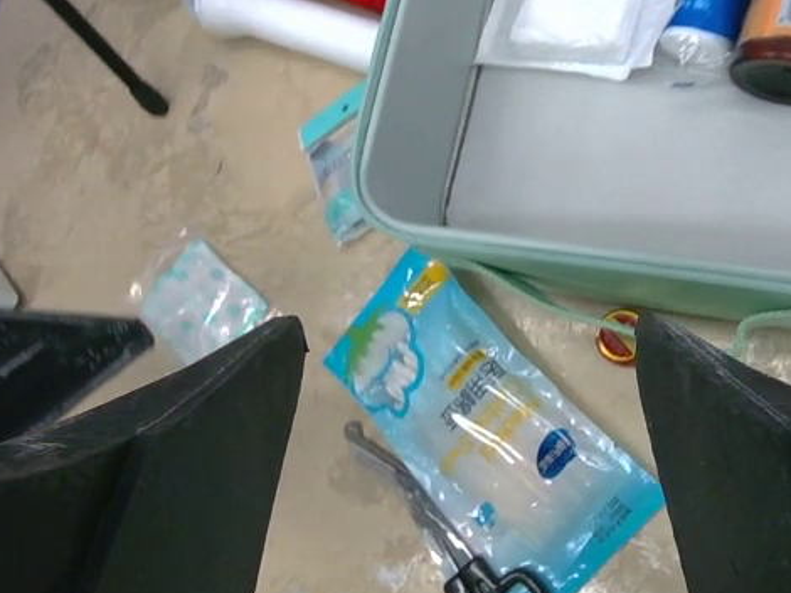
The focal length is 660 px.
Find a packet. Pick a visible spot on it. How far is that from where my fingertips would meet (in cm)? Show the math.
Where the fingertips would meet: pixel (464, 331), depth ≈ 14.9 cm
Packet: pixel (537, 489), depth ≈ 30.8 cm
Forward = object depth − fingertip depth = 30.8 − 14.9 = 15.9 cm
Right of the fingertips ≈ 3.2 cm
Down from the fingertips ≈ 9.3 cm
Total distance = √(forward² + right² + down²) = √(15.9² + 3.2² + 9.3²) = 18.7 cm
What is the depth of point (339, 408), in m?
0.37
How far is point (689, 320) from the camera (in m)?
0.30
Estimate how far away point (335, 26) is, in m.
0.41
